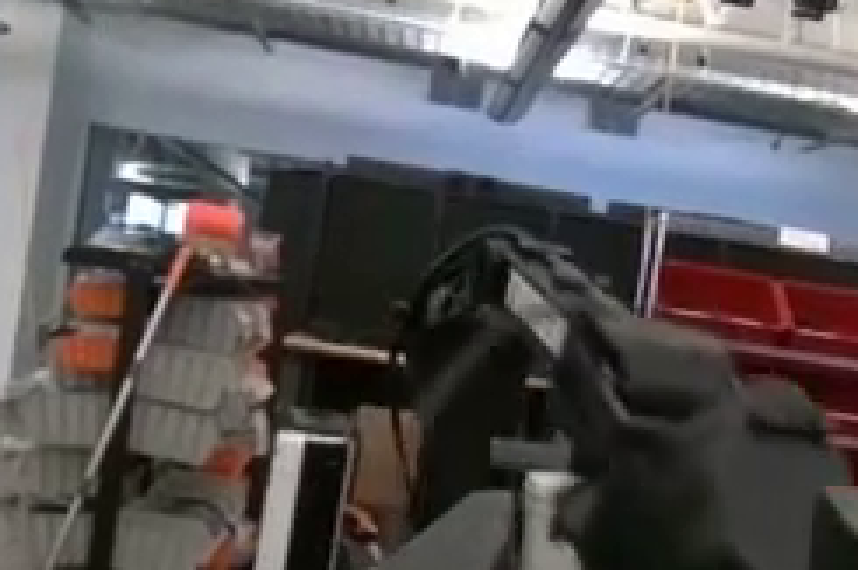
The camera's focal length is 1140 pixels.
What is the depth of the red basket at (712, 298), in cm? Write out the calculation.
Real span ≈ 51.3 cm
Edges: (656, 292), (791, 315)
Span in pixels = √((791 − 656)² + (315 − 292)²) = 137 px
Distance = focal length × real span ÷ span in pixels = 1140 × 51.3 ÷ 137 = 426.9 cm
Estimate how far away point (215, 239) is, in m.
2.968
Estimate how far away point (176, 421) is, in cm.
253.8
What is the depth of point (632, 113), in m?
5.033
